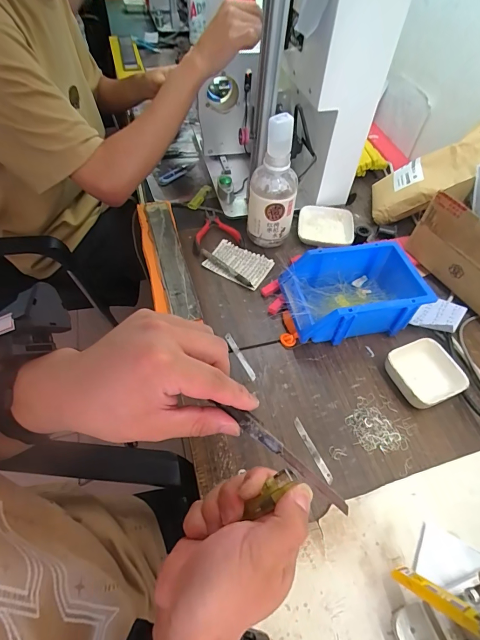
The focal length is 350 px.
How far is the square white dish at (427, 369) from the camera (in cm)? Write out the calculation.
Edge pixels: (404, 345), (445, 401)
Real size parallel to the image plane ≈ 9.2 cm
Size in the image = √((445 - 404)² + (401 - 345)²) = 69 px
Depth = focal length × real size / size in the image = 350 × 9.2 / 69 = 46.7 cm
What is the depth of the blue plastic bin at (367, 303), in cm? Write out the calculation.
Edge pixels: (288, 310), (430, 286)
Real size parallel to the image plane ≈ 21.2 cm
Size in the image = √((430 - 288)² + (310 - 286)²) = 144 px
Depth = focal length × real size / size in the image = 350 × 21.2 / 144 = 51.5 cm
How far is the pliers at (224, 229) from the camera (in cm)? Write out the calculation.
Edge pixels: (193, 241), (243, 241)
Real size parallel to the image plane ≈ 9.2 cm
Size in the image = 243 - 193 = 50 px
Depth = focal length × real size / size in the image = 350 × 9.2 / 50 = 64.4 cm
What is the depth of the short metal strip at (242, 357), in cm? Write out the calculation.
Edge pixels: (225, 334), (254, 380)
Real size parallel to the image plane ≈ 7.6 cm
Size in the image = √((254 - 225)² + (380 - 334)²) = 54 px
Depth = focal length × real size / size in the image = 350 × 7.6 / 54 = 49.3 cm
